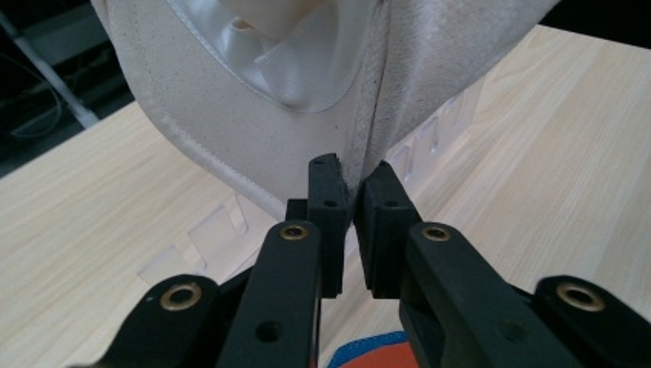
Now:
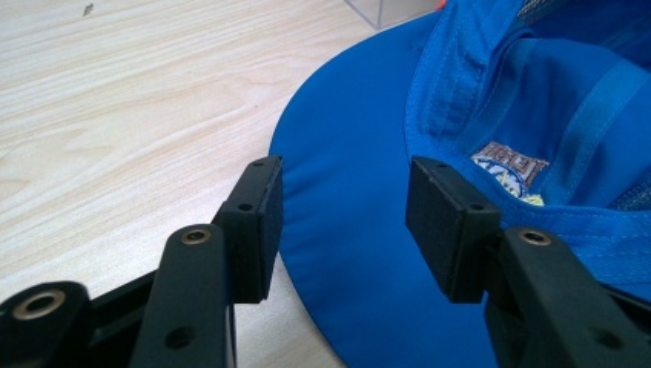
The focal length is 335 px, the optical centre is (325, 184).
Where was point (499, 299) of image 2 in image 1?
on the gripper
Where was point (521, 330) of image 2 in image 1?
on the gripper
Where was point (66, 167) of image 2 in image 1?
out of view
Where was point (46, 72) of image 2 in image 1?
out of view
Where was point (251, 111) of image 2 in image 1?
out of view
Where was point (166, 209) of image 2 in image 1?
out of view
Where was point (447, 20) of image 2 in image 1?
out of view
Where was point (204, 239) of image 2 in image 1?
on the gripper
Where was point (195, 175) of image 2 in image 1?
out of view
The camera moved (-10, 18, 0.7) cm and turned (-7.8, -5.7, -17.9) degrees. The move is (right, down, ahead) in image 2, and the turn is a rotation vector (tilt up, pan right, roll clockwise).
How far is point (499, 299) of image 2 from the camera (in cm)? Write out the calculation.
In image 1: it moves with the camera, so can't triangulate
Depth ≈ 7.3 cm
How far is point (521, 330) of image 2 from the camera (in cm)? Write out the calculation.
In image 1: it moves with the camera, so can't triangulate
Depth ≈ 6.6 cm
